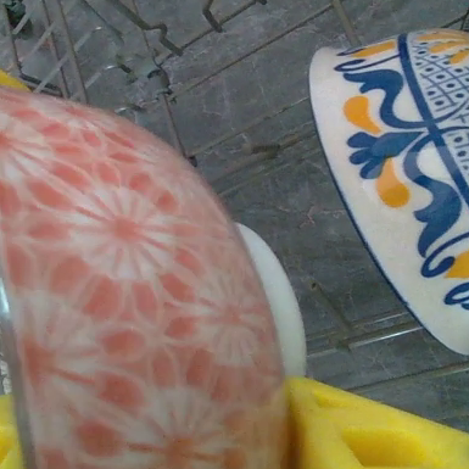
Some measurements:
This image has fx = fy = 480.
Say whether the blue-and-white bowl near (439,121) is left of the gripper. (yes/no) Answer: No.
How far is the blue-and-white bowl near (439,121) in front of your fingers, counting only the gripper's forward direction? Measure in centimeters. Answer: 5.9 centimeters from the fingertips.
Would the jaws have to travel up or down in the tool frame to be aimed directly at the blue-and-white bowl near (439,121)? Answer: It's up in the gripper's frame.
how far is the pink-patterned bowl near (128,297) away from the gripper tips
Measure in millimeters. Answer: It's 43 millimeters.
